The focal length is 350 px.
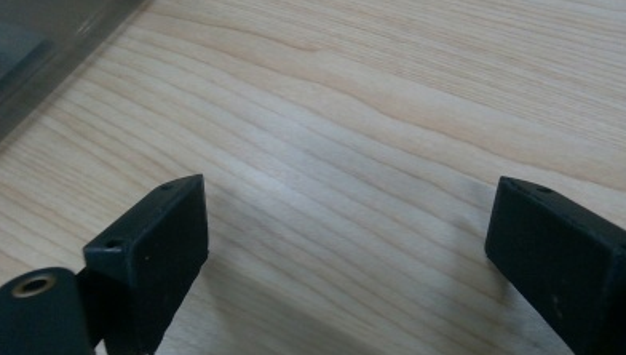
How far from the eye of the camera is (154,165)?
0.12 meters

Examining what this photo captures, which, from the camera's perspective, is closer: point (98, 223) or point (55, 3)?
point (98, 223)

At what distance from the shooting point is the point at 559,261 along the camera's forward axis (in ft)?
0.22

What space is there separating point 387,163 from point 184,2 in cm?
12.5

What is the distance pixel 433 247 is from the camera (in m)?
0.10

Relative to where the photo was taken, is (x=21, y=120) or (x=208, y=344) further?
(x=21, y=120)

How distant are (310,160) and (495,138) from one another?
0.210 feet

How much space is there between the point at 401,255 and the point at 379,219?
12mm

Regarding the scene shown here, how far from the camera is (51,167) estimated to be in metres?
0.12

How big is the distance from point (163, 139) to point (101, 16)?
0.08 metres

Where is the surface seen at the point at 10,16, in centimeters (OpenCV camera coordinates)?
(-14.3, -7.6, 16.3)

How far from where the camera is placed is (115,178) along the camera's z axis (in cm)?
11.8

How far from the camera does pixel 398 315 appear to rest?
0.09 meters

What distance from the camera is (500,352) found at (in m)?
0.09

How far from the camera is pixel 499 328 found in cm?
9.1

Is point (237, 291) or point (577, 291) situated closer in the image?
point (577, 291)

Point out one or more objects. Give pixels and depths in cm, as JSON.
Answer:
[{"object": "box", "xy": [29, 59], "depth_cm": 14.9}]

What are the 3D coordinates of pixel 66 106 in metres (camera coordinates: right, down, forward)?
(-0.097, -0.028, 0.135)
